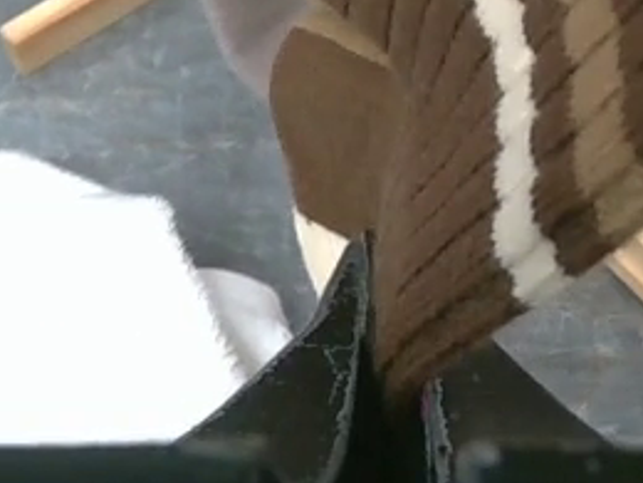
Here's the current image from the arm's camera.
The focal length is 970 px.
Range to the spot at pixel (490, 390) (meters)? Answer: Around 0.092 meters
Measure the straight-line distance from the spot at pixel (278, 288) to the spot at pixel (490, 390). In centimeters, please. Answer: Around 30.9 centimeters
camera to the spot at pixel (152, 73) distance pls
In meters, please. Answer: Around 0.429 meters
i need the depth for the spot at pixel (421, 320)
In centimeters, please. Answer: Around 9.7 centimeters
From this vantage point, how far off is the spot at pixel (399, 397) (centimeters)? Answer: Around 9.3 centimeters
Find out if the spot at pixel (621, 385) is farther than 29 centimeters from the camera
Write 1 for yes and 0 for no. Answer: 1
